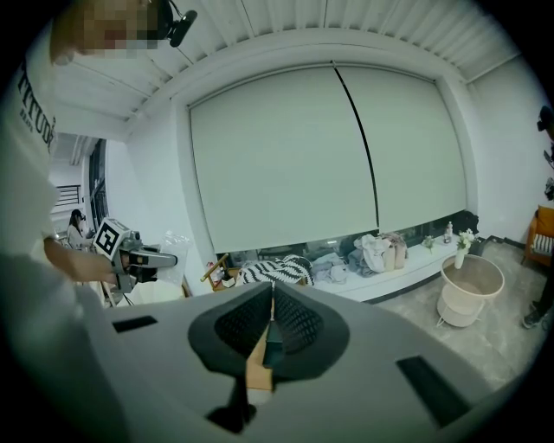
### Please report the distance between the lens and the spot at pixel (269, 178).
Close to 116.4 centimetres.

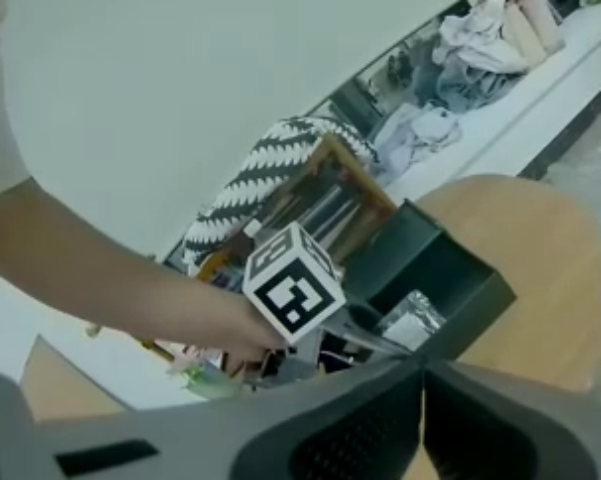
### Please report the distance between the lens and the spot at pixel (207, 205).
Close to 117.1 centimetres.

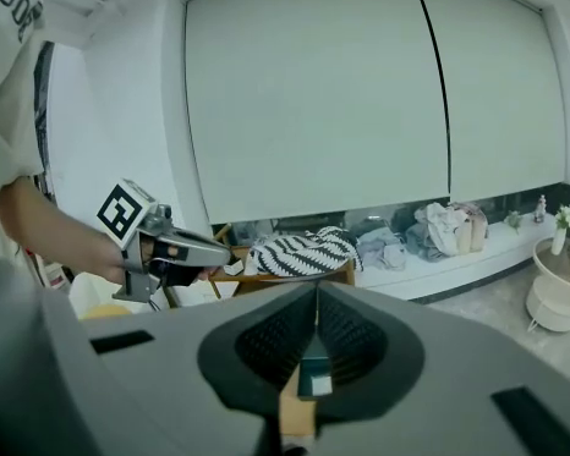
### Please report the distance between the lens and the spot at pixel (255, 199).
Close to 124.3 centimetres.

